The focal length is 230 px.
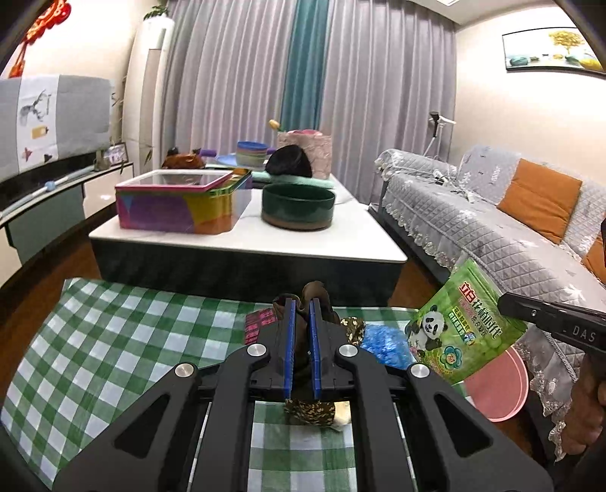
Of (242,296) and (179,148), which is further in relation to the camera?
(179,148)

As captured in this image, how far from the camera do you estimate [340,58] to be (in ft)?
5.135

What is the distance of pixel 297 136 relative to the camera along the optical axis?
78.7cm

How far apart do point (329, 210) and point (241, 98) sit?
1.839m

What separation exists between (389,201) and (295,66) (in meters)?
1.410

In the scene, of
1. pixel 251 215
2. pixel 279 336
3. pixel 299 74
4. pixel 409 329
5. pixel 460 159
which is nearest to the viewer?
pixel 279 336

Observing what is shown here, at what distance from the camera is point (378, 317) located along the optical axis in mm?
368

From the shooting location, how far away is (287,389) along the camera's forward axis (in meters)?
0.065

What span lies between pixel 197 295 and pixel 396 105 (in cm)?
225.2

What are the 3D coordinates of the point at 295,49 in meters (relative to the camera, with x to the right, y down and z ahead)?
(-0.065, -1.728, 1.501)

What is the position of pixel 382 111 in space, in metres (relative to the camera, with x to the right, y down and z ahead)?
(0.729, -1.241, 1.796)

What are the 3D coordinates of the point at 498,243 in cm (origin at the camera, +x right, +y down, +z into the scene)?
(67.6, -1.1, 60.0)

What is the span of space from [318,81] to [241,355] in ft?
7.122

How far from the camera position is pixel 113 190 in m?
1.159

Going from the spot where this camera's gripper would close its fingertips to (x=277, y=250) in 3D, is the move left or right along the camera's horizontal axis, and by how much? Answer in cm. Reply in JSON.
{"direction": "left", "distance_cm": 3.8}

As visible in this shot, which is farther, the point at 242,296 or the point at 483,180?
the point at 483,180

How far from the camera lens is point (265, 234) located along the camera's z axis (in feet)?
1.265

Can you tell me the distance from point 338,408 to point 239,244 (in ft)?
0.861

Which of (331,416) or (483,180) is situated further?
(483,180)

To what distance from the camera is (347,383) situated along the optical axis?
65 millimetres

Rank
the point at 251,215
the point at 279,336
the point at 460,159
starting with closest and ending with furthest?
the point at 279,336 < the point at 251,215 < the point at 460,159

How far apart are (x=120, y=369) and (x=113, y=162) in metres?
1.672

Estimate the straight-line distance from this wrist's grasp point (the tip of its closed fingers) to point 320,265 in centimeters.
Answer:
22.0

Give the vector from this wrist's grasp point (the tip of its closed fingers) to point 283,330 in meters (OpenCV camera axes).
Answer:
(-0.008, 0.000, -0.039)

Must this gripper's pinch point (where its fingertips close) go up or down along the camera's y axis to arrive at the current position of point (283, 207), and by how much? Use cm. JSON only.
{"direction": "up", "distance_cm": 10.1}

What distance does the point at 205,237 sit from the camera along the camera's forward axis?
353 mm

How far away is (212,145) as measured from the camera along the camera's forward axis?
181.4 centimetres
